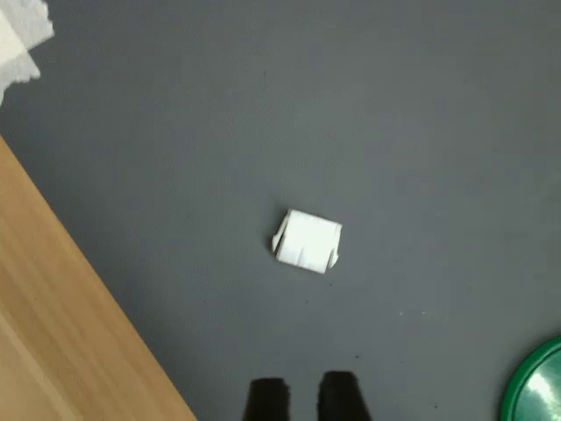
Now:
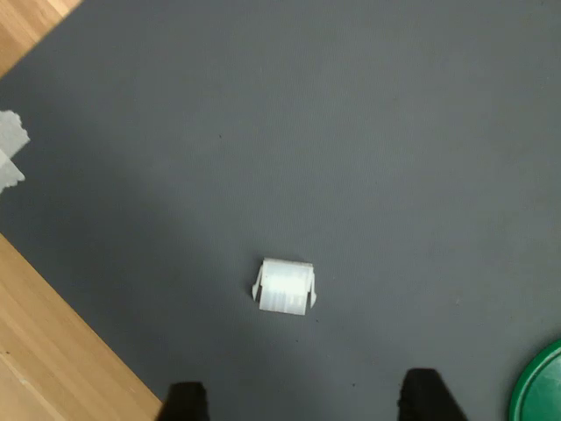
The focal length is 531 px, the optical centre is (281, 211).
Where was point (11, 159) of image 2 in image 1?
[29, 51]
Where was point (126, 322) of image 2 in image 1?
[129, 255]
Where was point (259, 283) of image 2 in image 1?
[281, 234]
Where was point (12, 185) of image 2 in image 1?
[23, 81]
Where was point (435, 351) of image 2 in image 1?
[442, 330]
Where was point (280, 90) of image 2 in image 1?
[334, 37]
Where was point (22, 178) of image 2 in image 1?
[37, 75]
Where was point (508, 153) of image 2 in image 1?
[539, 143]
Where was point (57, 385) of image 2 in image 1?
[35, 316]
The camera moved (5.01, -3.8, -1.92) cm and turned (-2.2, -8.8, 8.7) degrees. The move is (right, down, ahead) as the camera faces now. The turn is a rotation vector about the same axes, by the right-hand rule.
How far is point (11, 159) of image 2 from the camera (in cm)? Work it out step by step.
Match in image 1: (29, 51)
Lens distortion: small
Without the rotation = (29, 51) rotated by (2.2, 8.8, -8.7) degrees = (99, 71)
Parallax in x = 99 − 11 = 88 px
Pixels from centre = 99 − 281 = -182 px
Depth = (focal length × move right − pixels from centre × move ahead) ÷ parallax = (531 × 5.01 − (-182) × (-1.92)) ÷ 88 = (2660.31 − 349.44) ÷ 88 = 2310.87 ÷ 88 = 26.3 cm
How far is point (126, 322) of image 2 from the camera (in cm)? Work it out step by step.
Match in image 1: (129, 255)
Lens distortion: small
Without the rotation = (129, 255) rotated by (2.2, 8.8, -8.7) degrees = (221, 249)
Parallax in x = 221 − 126 = 95 px
Pixels from centre = 221 − 281 = -60 px
Depth = (focal length × move right − pixels from centre × move ahead) ÷ parallax = (531 × 5.01 − (-60) × (-1.92)) ÷ 95 = (2660.31 − 115.2) ÷ 95 = 2545.11 ÷ 95 = 26.8 cm
